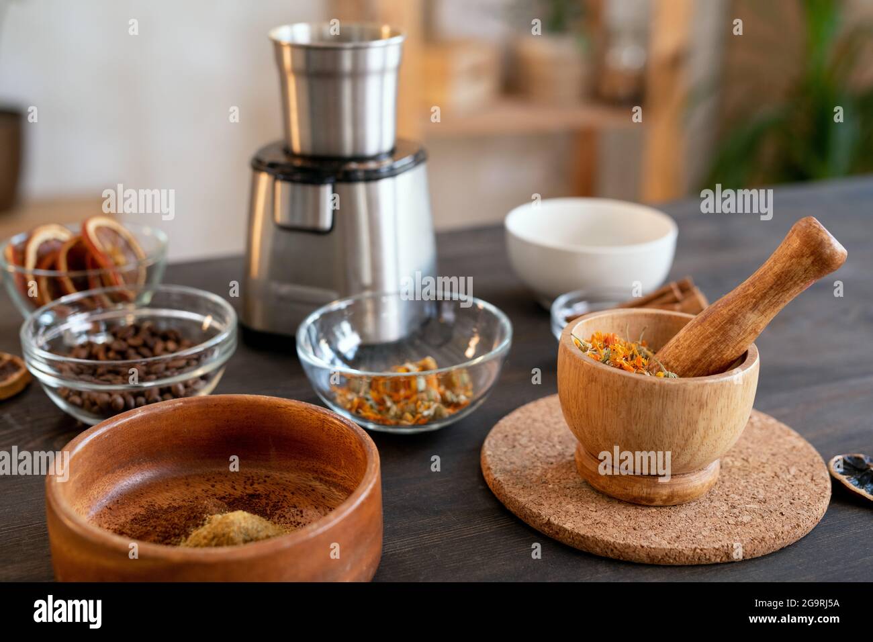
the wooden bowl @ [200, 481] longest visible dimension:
18.0 cm
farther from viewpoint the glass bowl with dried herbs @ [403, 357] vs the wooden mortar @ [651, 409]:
the glass bowl with dried herbs
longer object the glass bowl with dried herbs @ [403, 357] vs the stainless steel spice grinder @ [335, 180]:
the stainless steel spice grinder
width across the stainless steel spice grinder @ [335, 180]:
11.9 cm
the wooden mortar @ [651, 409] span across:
10.5 cm
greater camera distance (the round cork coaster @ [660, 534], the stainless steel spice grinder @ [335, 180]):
the stainless steel spice grinder
